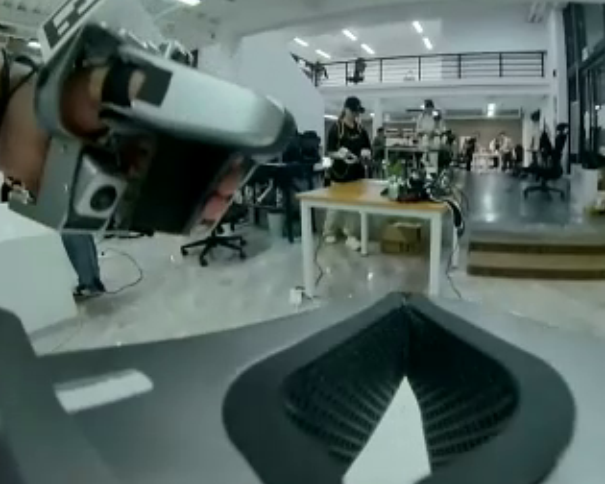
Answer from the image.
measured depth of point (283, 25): 3.3 m
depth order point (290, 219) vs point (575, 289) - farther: Point (290, 219)
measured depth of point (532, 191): 3.8 m
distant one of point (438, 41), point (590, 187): Point (438, 41)
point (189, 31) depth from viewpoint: 4.1 m
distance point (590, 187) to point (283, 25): 4.8 m
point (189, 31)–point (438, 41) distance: 4.4 m
